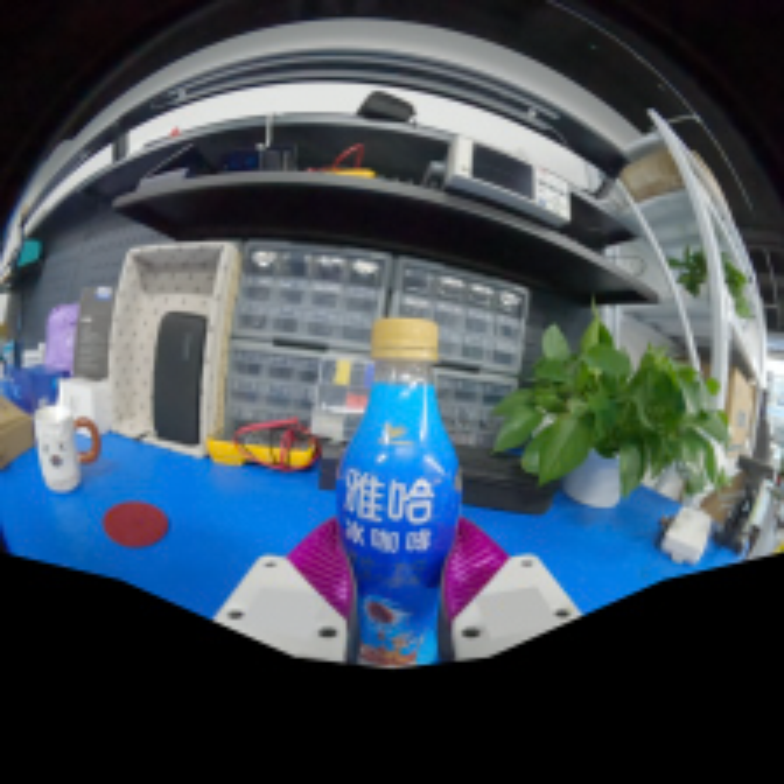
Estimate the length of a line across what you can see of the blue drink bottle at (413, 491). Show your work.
Physical size ≈ 4.4 cm
Edge pixels: (337, 491), (460, 491)
Size in pixels = 460 - 337 = 123 px
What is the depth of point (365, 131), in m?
0.445
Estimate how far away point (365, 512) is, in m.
0.099
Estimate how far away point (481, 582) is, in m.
0.081
